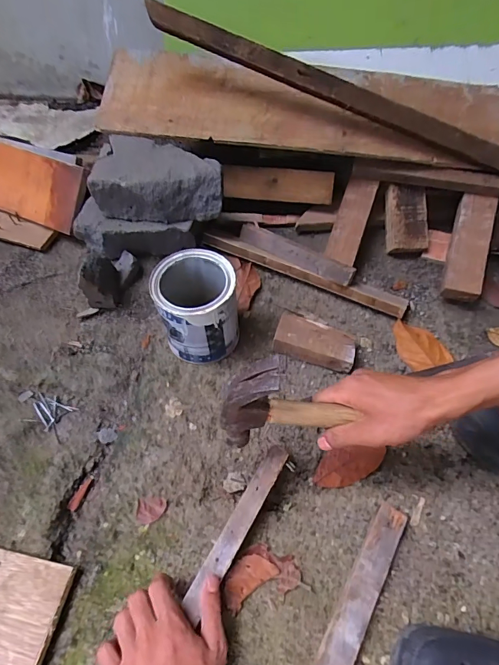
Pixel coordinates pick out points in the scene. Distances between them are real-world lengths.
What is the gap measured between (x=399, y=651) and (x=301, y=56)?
0.802 m

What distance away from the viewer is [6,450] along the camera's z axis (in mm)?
526

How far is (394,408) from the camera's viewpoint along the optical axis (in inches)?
14.54

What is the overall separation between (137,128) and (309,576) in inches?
26.49

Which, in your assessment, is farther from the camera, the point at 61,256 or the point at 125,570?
the point at 61,256

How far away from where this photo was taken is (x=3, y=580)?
1.414 ft

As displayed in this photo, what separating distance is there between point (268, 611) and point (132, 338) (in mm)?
398

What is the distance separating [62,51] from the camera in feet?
2.841

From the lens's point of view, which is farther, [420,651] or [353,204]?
[353,204]

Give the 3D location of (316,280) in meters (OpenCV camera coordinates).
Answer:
(0.107, -0.084, 0.645)

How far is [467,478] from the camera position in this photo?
51.6 cm

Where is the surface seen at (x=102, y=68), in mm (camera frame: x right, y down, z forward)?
(-324, -584, 887)

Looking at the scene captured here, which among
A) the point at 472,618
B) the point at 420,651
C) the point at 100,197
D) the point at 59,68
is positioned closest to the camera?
the point at 420,651

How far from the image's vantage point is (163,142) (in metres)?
0.634

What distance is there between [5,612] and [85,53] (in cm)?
100.5

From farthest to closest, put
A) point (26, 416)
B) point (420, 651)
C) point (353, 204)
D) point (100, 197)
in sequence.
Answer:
1. point (353, 204)
2. point (100, 197)
3. point (26, 416)
4. point (420, 651)

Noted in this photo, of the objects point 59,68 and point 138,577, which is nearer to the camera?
point 138,577

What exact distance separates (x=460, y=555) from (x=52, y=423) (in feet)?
1.767

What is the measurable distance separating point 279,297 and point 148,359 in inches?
9.11

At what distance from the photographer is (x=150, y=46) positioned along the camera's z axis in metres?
0.801

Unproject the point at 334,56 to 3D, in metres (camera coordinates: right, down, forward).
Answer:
(0.142, -0.459, 0.669)

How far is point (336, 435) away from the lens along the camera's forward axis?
397mm

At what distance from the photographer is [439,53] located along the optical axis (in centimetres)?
69.1
